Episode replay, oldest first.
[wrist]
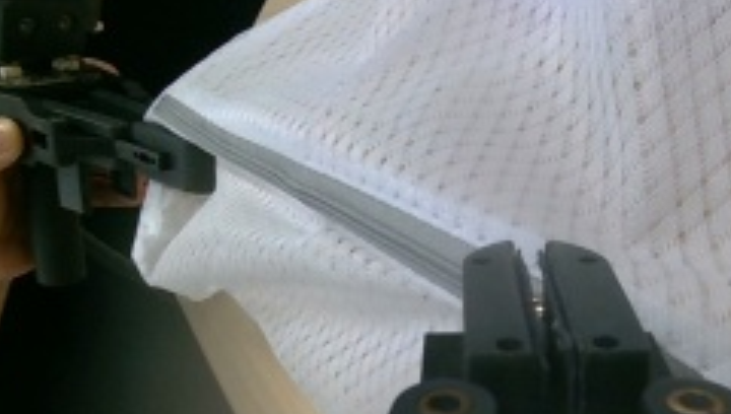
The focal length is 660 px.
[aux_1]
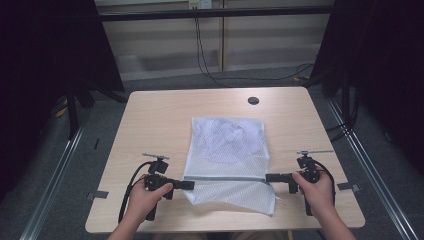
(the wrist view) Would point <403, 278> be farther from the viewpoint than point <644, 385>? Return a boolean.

True

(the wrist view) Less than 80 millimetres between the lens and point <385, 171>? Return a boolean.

False

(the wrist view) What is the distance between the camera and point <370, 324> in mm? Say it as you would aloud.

Two hundred millimetres.

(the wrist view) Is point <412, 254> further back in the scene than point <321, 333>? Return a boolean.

False

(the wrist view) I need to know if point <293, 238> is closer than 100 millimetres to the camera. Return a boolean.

False

